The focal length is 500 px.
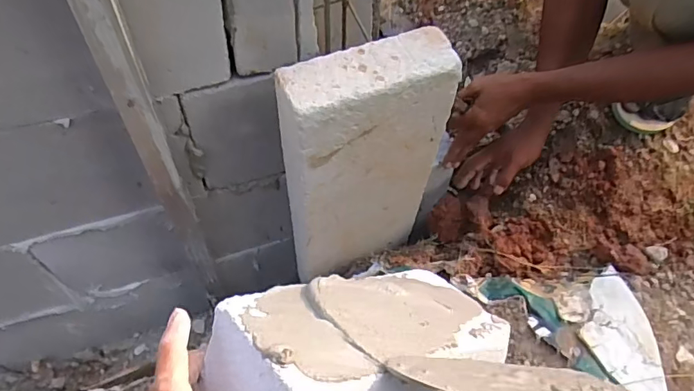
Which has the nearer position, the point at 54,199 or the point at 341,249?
the point at 54,199

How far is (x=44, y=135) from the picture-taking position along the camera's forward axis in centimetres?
51.9

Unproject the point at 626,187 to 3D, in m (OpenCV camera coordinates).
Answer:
(0.467, -0.013, 0.826)

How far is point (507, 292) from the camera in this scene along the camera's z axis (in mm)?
682

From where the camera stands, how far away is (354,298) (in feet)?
1.109

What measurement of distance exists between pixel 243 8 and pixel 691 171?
2.582ft

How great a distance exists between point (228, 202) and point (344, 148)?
245 mm

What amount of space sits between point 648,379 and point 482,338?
40.6cm

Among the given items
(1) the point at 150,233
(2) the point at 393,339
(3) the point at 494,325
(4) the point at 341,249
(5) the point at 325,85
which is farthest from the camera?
(4) the point at 341,249

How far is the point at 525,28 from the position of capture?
1.011 metres

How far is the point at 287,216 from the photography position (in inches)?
32.70

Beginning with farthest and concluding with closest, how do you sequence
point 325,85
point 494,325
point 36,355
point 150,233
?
point 36,355 → point 150,233 → point 325,85 → point 494,325

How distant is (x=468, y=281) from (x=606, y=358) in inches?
7.73

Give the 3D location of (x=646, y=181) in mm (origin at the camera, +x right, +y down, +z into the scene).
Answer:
(504, -24, 833)

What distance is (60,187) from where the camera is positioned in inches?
22.97

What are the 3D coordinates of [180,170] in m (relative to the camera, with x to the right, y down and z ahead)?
(-0.214, -0.033, 0.637)

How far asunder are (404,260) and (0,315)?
63.2 cm

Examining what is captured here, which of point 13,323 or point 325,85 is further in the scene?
point 13,323

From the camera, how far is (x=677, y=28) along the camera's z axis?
1.991ft

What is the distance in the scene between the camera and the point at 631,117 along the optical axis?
2.800 feet

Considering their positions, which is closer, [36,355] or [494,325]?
[494,325]

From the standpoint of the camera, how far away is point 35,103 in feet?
1.609

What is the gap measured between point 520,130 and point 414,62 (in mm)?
336
